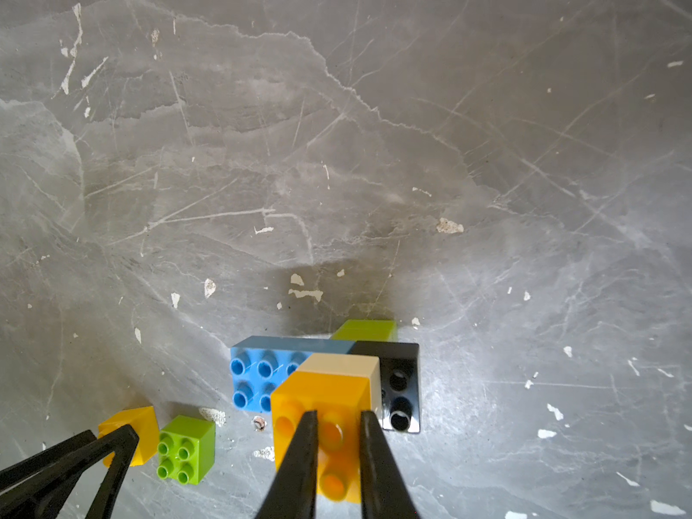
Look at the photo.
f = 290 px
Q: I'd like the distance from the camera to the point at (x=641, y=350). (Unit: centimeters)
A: 16.6
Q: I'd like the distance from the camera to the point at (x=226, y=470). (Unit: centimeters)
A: 20.7
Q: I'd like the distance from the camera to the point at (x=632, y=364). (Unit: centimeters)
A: 16.7
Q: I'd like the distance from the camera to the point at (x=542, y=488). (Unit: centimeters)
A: 17.8
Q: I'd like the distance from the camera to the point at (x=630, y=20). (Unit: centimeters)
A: 15.6
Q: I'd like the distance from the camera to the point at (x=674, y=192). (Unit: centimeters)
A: 15.9
